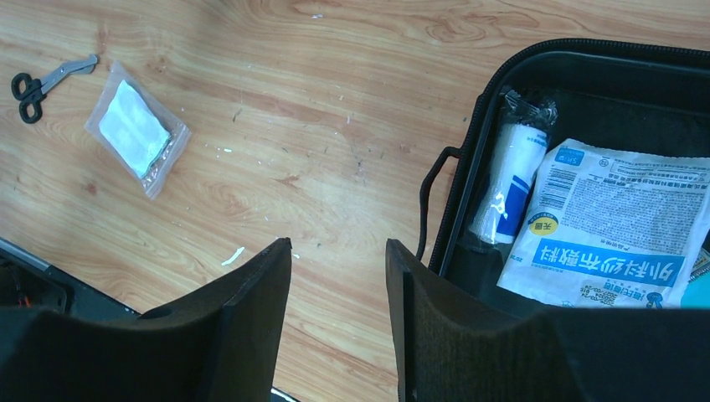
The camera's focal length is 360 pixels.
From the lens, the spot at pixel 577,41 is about 7.2 in away.
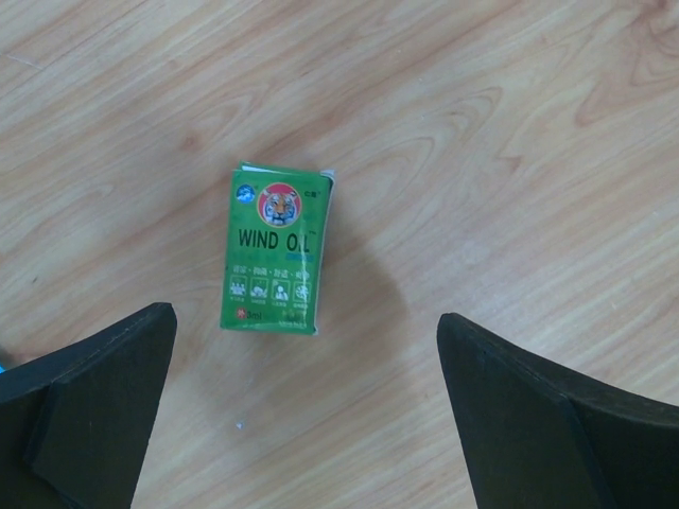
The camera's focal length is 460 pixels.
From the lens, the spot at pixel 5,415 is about 2.5 in away.
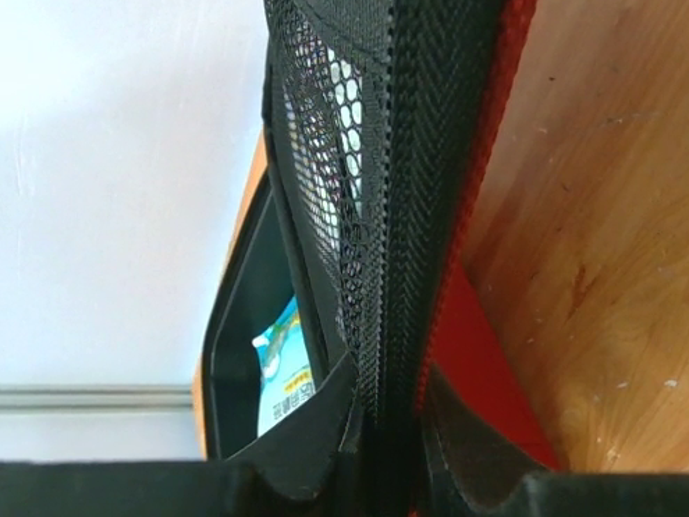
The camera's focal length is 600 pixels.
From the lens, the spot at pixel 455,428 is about 3.6 in away.
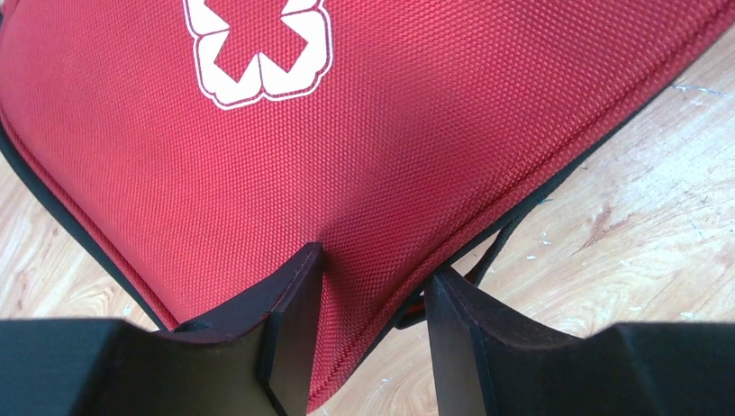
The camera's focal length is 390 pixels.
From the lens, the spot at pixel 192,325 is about 2.9 in away.
